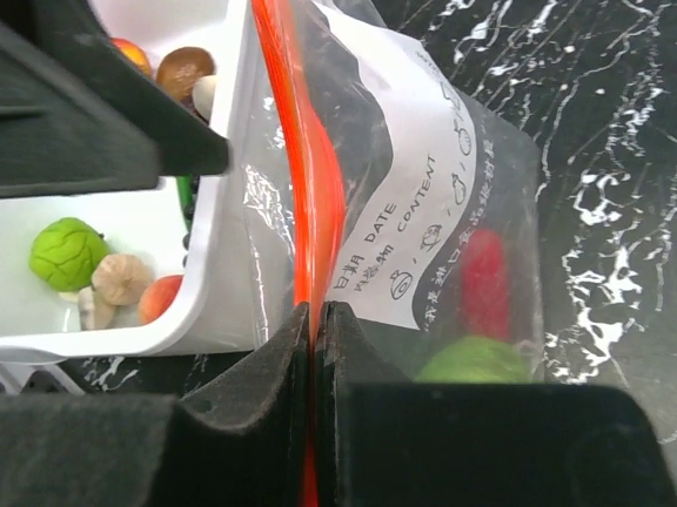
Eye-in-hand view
### Is the surface at (543,366) further away from the camera than the surface at (14,312)?
No

### The surface at (215,5) and the surface at (667,81): which is further from the camera?
The surface at (215,5)

### Depth to the surface at (568,271), please.
346 mm

### Tell me the distance from the viewpoint to the surface at (534,75).
407 mm

